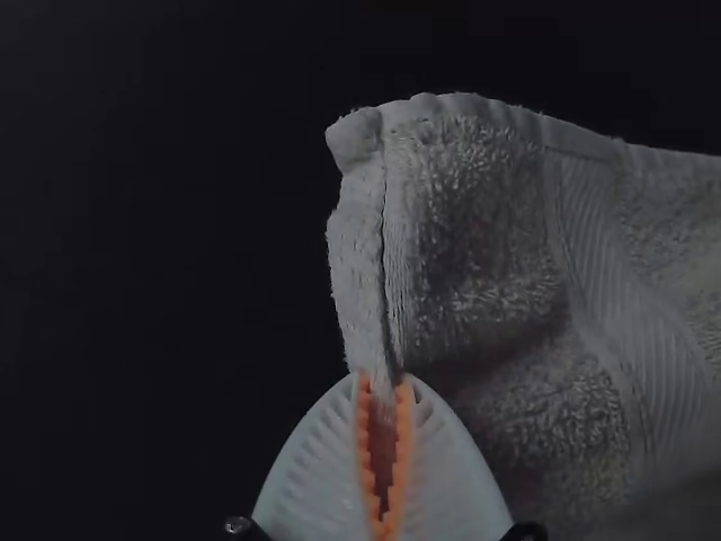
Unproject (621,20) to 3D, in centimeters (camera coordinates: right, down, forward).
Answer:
(13.1, -14.6, 29.7)

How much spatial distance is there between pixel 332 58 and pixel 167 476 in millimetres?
192

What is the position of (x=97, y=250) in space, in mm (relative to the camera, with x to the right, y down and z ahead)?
(-116, -12, 224)

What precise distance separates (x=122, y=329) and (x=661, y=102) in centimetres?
26.8

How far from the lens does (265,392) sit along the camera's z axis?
20.7 centimetres

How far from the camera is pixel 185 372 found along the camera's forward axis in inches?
8.18

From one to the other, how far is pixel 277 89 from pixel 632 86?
173mm

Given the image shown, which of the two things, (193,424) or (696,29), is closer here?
(193,424)

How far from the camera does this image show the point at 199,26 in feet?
0.90

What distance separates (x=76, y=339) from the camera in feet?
0.69

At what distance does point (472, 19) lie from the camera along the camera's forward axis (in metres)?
0.28

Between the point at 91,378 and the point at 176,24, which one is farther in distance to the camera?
the point at 176,24

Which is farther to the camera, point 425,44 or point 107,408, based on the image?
point 425,44

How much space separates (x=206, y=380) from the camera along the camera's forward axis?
20.7 cm

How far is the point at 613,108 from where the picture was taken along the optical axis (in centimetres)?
26.8

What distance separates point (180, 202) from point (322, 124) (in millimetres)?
67

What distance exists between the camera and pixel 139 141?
0.24 meters

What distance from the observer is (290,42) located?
0.27m

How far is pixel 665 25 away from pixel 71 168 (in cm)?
32.5

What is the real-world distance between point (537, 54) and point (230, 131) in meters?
0.15

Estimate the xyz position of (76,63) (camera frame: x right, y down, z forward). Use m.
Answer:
(-0.160, -0.112, 0.262)
